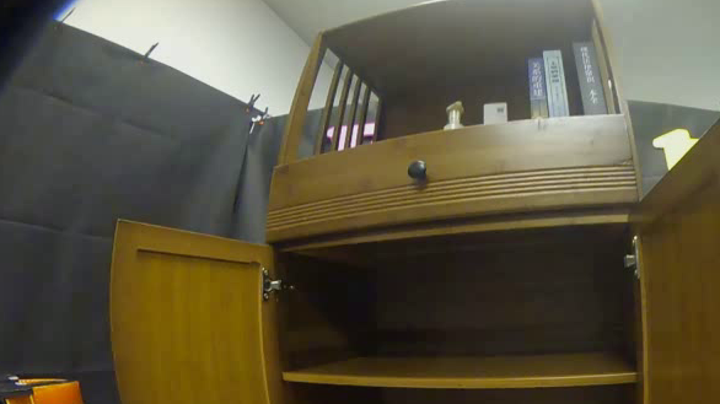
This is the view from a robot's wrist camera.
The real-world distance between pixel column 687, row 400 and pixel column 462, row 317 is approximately 21.2 inches.
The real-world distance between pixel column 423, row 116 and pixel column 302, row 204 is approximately 18.2 inches.
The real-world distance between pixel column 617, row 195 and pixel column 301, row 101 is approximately 24.0 inches.
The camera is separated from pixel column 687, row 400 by 7.4 inches.
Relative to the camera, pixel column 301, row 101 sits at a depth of 30.6 inches.
